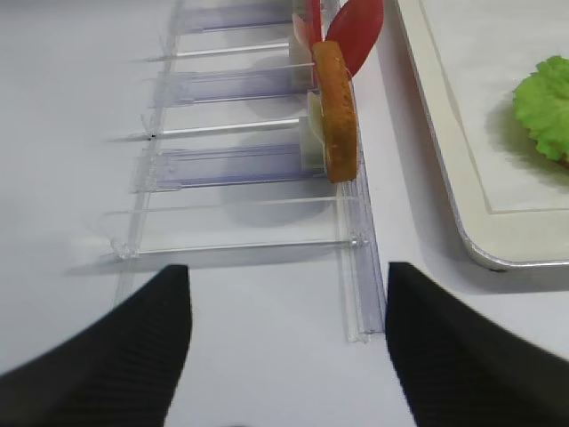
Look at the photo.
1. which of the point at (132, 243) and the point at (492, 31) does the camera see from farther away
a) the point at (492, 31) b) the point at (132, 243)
a)
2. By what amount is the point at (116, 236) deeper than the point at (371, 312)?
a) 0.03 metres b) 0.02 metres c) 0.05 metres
c)
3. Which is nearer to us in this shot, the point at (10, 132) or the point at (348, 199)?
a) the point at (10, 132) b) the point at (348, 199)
b)
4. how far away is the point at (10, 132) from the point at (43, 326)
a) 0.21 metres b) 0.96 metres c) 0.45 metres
a)
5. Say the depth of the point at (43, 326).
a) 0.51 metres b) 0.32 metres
b)
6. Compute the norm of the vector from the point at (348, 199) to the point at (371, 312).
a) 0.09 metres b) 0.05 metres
a)
